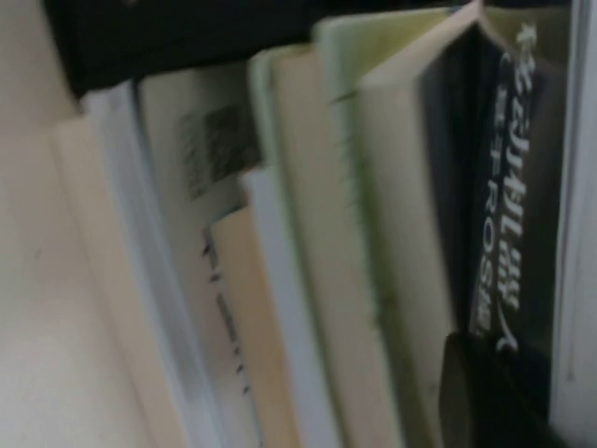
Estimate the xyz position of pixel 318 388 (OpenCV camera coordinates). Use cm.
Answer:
(0.8, 5.2, 18.8)

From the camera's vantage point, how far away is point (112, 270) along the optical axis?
0.221 meters

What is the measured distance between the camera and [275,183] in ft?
0.568

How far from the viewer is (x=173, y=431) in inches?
8.94

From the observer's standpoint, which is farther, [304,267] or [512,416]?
[304,267]

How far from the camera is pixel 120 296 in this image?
8.73 inches

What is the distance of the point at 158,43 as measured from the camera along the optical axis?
0.196 metres

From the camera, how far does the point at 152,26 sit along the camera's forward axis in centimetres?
19.6

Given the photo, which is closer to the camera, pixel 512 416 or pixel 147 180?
pixel 512 416

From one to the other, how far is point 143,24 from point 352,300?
11.9 cm

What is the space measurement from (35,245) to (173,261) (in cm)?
4.8

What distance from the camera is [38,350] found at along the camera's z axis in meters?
0.193

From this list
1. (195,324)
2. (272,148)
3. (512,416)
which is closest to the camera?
(512,416)

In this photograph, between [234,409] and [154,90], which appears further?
[234,409]

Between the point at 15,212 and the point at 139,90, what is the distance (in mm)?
61

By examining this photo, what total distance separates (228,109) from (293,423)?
117 mm

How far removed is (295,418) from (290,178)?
0.088m

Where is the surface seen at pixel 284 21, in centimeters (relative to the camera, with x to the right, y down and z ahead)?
(-0.3, -6.4, 17.2)

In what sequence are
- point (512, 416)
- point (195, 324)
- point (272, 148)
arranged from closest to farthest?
1. point (512, 416)
2. point (272, 148)
3. point (195, 324)

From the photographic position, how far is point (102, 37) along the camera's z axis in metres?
0.206

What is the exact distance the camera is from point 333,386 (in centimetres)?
18.5

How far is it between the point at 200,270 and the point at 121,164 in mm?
45

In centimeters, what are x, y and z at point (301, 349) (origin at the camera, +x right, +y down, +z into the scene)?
(0.2, 3.9, 18.7)
